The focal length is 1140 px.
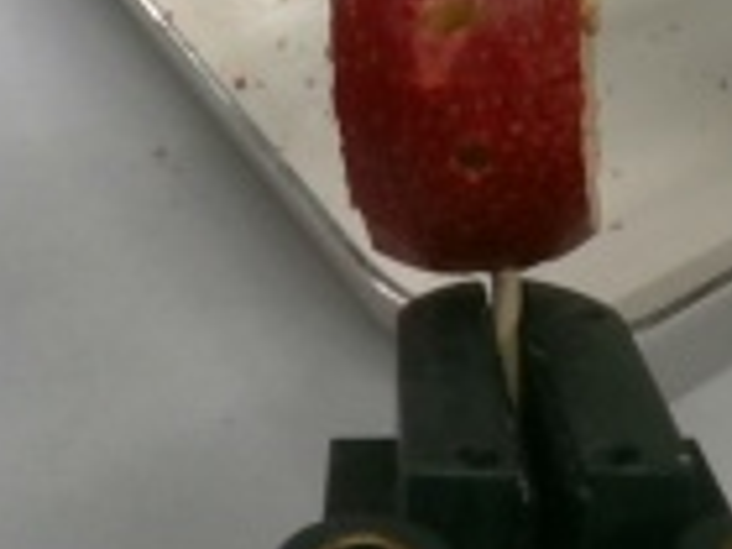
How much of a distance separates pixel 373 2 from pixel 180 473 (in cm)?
8.5

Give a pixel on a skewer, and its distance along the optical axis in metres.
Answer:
(504, 311), 0.095 metres

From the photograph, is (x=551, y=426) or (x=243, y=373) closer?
(x=551, y=426)

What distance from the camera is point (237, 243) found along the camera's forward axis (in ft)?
0.573

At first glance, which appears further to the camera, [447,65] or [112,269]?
[112,269]

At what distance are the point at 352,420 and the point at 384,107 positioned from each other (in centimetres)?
8.2

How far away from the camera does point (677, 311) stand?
153 millimetres

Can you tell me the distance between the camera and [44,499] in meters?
0.145

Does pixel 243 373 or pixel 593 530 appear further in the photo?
pixel 243 373

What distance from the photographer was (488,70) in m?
0.081

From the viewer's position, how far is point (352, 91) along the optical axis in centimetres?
8.5

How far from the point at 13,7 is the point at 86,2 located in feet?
0.041

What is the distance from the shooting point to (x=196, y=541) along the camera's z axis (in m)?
0.144

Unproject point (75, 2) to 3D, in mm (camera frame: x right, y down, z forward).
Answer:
(-51, -48, 204)

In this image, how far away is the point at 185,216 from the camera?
6.96 inches

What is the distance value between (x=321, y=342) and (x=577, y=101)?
88 mm

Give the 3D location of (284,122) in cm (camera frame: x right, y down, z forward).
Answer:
(-1.3, -2.5, 18.8)

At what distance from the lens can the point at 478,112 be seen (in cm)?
8.1
